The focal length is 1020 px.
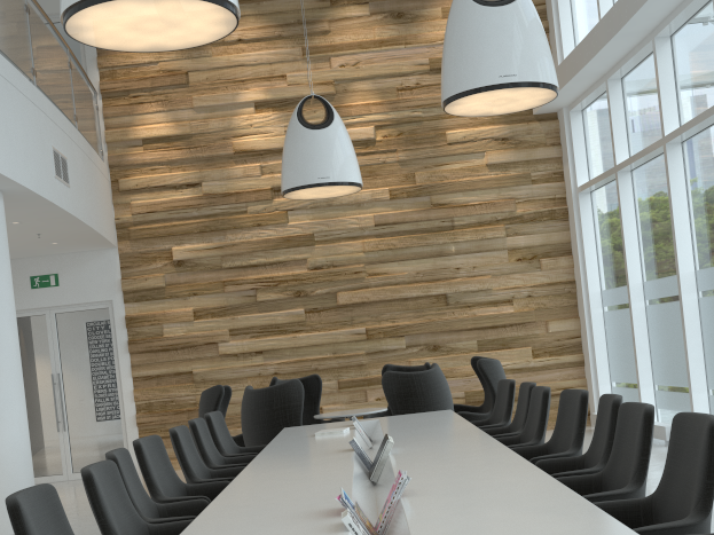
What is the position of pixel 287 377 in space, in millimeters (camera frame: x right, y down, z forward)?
(-951, 1500, 13816)

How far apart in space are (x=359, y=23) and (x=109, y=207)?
4.19m

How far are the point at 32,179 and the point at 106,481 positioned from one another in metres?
5.41

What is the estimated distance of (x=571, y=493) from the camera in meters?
3.72

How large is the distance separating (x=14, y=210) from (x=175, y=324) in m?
3.97

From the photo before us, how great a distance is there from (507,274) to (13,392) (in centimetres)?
709

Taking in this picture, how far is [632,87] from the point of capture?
11746 millimetres

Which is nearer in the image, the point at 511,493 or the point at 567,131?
the point at 511,493

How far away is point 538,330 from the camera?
13.7 m

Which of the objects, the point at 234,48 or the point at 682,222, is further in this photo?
the point at 234,48

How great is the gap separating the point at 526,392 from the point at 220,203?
7236 millimetres

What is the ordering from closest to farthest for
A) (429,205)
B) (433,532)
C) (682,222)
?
(433,532) → (682,222) → (429,205)

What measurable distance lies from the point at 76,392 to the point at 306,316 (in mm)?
3343

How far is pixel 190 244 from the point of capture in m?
14.0

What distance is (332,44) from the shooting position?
1409 centimetres

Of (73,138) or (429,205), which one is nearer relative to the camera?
(73,138)

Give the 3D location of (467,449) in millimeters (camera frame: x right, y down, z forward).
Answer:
(615, 1018, 5605)

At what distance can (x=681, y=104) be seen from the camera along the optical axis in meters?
10.3

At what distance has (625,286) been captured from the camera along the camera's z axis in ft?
41.0

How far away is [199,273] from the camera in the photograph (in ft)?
45.9

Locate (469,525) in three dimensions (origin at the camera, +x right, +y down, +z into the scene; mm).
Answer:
(373, 856, 3309)

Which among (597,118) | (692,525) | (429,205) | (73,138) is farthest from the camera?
(429,205)

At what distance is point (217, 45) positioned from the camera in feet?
46.6
